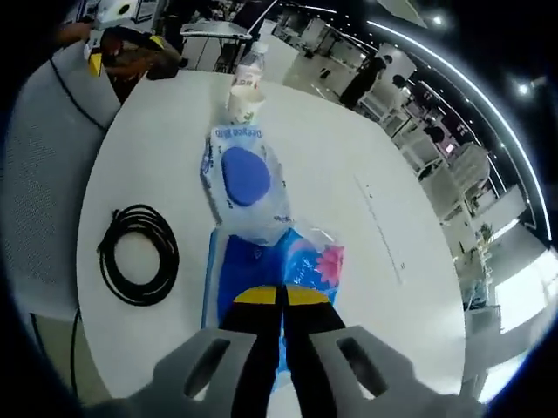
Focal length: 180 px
depth order the spot at x=275, y=75 vs the spot at x=396, y=118 - farther - The spot at x=396, y=118.
distance the spot at x=263, y=269 to the spot at x=275, y=75 - 86.3 inches.
depth difference (the spot at x=166, y=190 farther than the spot at x=263, y=269) - 4.4 inches.
range to the spot at x=164, y=291 - 6.2 inches.
depth of the spot at x=404, y=214 - 19.1 inches.
sensor-to-spot at x=251, y=74 distance - 11.8 inches.
